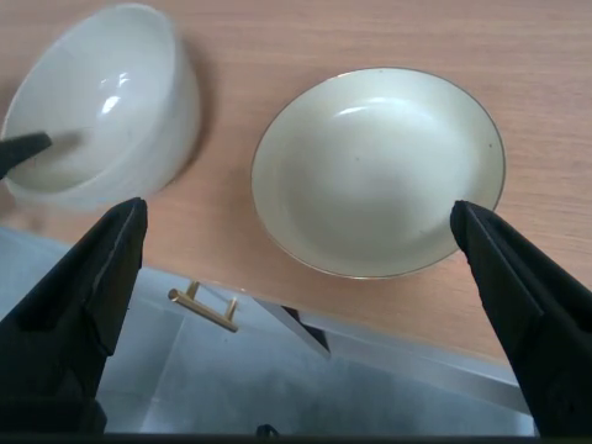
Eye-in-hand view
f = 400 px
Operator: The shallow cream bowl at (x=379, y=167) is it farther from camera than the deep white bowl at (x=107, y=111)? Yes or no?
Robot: No.
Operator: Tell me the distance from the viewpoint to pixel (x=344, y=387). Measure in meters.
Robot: 0.95 m.
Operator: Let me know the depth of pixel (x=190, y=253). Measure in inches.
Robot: 12 in.
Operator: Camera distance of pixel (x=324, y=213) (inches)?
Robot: 11 in.
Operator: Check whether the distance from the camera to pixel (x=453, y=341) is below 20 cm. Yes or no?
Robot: No.
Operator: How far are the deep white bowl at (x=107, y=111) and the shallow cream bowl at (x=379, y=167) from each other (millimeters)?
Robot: 271 mm.
